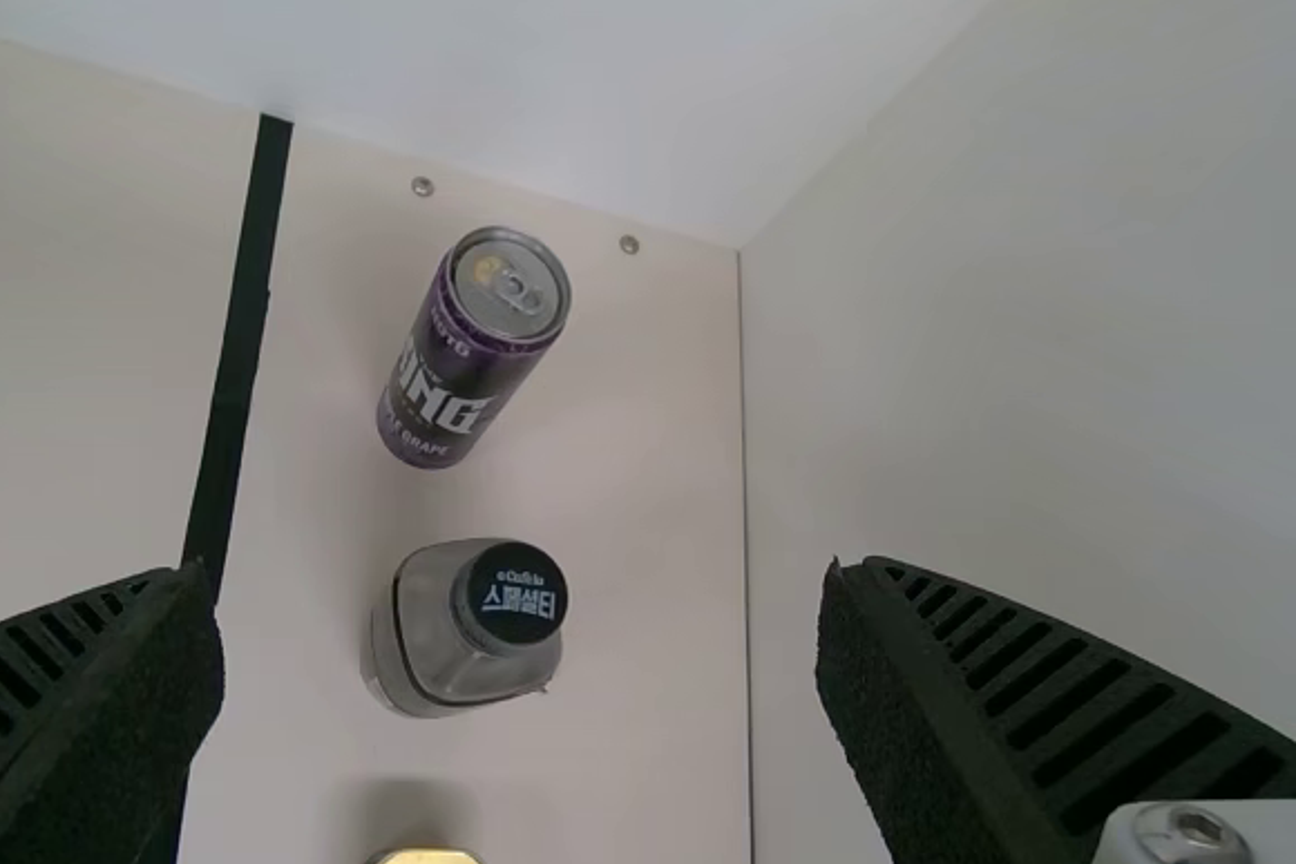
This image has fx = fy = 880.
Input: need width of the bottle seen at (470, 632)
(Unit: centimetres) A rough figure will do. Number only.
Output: 7
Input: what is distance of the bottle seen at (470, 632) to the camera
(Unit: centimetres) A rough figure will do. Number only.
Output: 31
